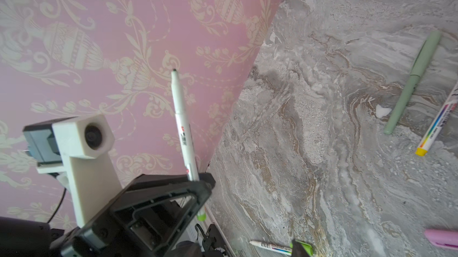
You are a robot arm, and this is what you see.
Suppose the image were accidentally flipped left-to-right. On which side of centre would the sage green pen near column 427, row 50 then be, right or left?
Answer:
Left
Sliding a ruler held flat across the picture from its bottom edge upward, which of the white pen near column 182, row 119 or the sage green pen near column 427, row 50 does the ruler reach first?
Answer:
The white pen
Suppose a robot drags the sage green pen near column 427, row 50 a little to the right. Relative to the image, is that toward the centre or away from the centre?
Answer:
Away from the centre
